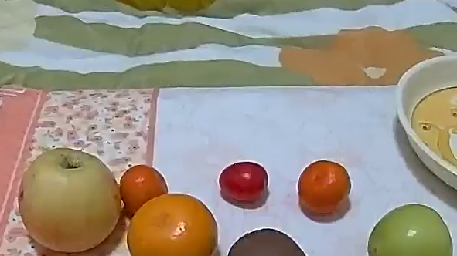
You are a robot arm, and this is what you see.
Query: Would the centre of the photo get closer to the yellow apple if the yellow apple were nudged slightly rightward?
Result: yes
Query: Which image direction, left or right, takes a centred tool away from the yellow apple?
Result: right
